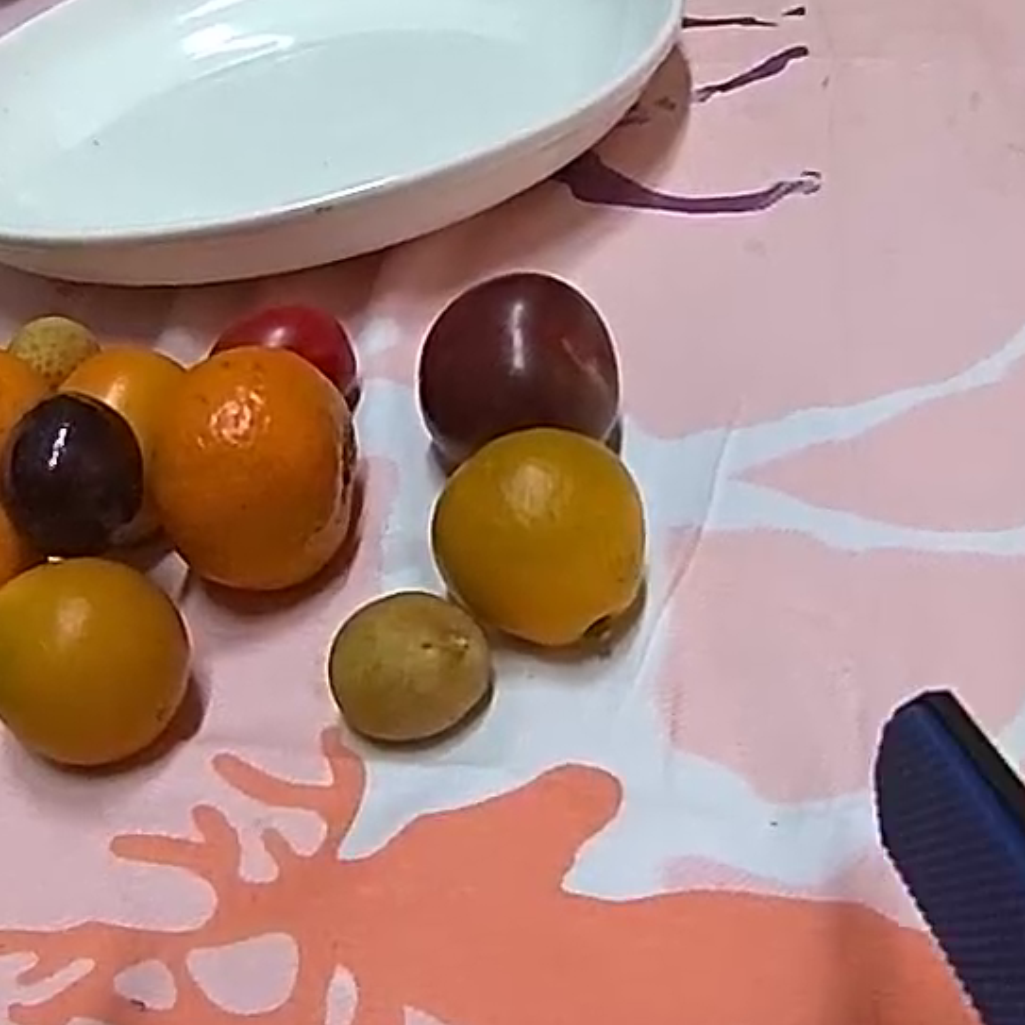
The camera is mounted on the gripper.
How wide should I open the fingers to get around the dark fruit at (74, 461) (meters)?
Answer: Width-wise, the dark fruit at (74, 461) comes in at 0.026 m.
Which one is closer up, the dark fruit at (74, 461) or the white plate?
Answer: Of the dark fruit at (74, 461) and the white plate, the shallower in depth is the dark fruit.
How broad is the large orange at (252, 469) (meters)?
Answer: Measured across, the large orange at (252, 469) comes to 0.038 m.
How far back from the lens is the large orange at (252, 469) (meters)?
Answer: In this image, the depth of the large orange at (252, 469) is roughly 0.203 m.
